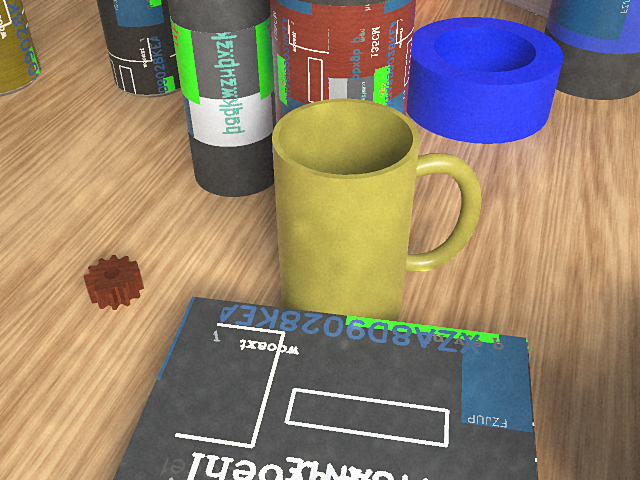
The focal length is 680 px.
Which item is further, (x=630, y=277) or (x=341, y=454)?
(x=630, y=277)

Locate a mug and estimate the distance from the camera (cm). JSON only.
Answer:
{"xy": [356, 214], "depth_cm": 29.7}

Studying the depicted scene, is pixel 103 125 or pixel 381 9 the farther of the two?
pixel 103 125

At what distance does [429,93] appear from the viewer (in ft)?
1.630

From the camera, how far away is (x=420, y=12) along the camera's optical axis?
2.233 ft

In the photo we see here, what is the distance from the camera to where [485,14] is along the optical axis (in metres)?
0.676

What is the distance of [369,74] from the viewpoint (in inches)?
13.53

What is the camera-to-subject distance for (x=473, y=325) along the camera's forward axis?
368mm

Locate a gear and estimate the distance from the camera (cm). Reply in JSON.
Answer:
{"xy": [113, 282], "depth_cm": 37.4}

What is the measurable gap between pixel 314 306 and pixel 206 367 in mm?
62

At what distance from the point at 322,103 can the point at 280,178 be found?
0.164 ft

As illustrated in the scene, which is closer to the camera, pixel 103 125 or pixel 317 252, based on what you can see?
pixel 317 252

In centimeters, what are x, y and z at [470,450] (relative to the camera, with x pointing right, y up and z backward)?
(6.2, -8.7, -28.0)

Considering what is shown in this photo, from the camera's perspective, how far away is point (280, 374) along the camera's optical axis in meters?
0.310

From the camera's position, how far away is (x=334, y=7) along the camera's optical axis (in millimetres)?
319

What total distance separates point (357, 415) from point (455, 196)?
20.6 centimetres

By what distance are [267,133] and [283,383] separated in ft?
0.611

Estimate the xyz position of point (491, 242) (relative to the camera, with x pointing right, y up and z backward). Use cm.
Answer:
(10.6, -0.2, -41.9)

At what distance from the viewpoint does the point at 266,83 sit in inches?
16.30
